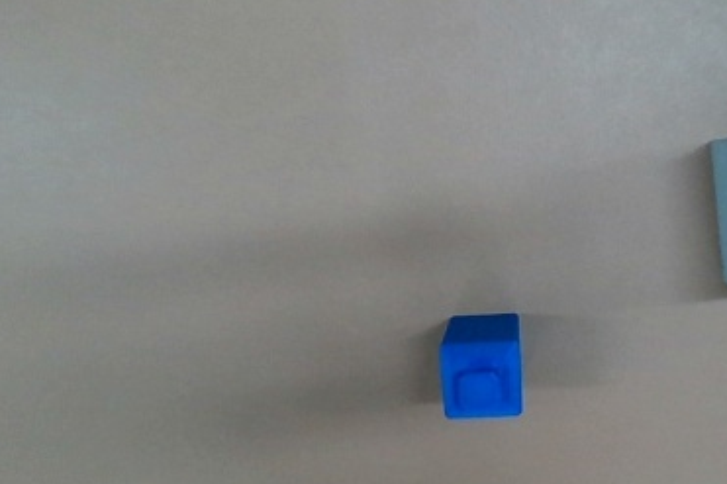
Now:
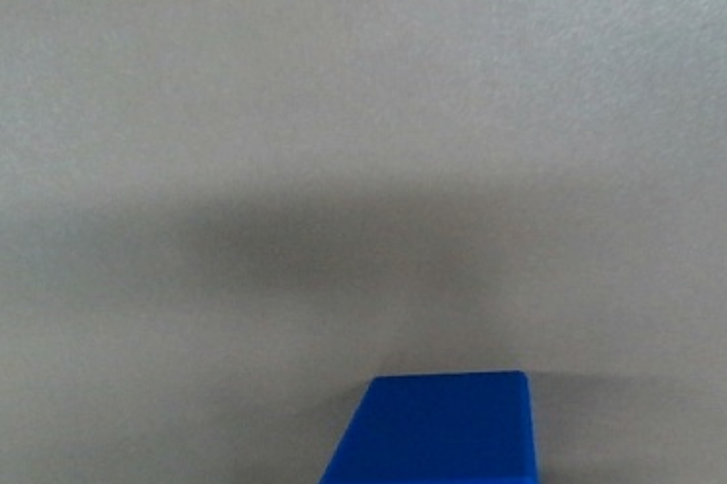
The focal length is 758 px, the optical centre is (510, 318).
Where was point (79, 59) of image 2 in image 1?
[334, 183]
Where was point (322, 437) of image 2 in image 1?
[428, 343]
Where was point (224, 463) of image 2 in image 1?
[384, 355]
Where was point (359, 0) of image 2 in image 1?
[449, 160]
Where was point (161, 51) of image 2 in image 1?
[368, 180]
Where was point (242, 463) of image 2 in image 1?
[392, 355]
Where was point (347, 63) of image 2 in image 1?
[443, 185]
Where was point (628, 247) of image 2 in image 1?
[560, 260]
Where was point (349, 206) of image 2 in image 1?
[443, 243]
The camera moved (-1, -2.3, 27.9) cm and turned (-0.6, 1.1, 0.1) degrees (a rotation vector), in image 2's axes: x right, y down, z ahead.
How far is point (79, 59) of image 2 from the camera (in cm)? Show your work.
Match in image 1: (334, 183)
Lens distortion: small
Corrected for the turn = (334, 183) rotated by (0.6, -1.1, -0.1) degrees = (318, 174)
Shift in x = 318 - 79 = 239 px
Pixels from centre = 318 - 510 = -192 px
Depth = (focal length * move right - pixels from centre * move ahead) / shift = (758 * (-1) - (-192) * 27.9) / 239 = (-758 - (-5356.8)) / 239 = 4598.8 / 239 = 19.2 cm
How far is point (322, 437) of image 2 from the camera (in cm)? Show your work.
Match in image 1: (428, 343)
Lens distortion: small
Corrected for the turn = (428, 343) rotated by (0.6, -1.1, -0.1) degrees = (413, 335)
Shift in y = 335 - 437 = -102 px
Pixels from centre = 335 - 318 = 17 px
Depth = (focal length * move down - pixels from centre * move ahead) / shift = (758 * (-2.3) - 17 * 27.9) / (-102) = (-1743.4 - 474.3) / (-102) = -2217.7 / (-102) = 21.7 cm
